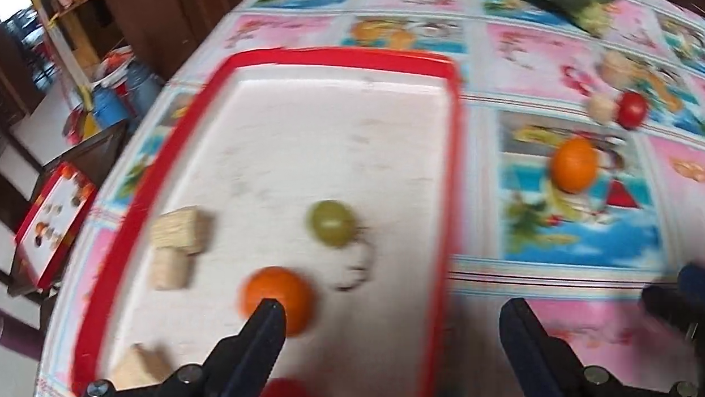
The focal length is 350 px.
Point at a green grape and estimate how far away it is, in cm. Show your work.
Position in the image: (332, 220)
Endpoints: (308, 224), (356, 224)
Span in the image = 356 - 308 = 48 px
Physical span ≈ 2.5 cm
Depth = focal length · physical span / span in the image = 350 · 2.5 / 48 = 18.2 cm
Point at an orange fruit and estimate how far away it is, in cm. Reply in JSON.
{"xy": [281, 284], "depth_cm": 15.2}
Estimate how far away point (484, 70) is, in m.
0.279
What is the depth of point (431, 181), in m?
0.215
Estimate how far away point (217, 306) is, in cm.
17.4
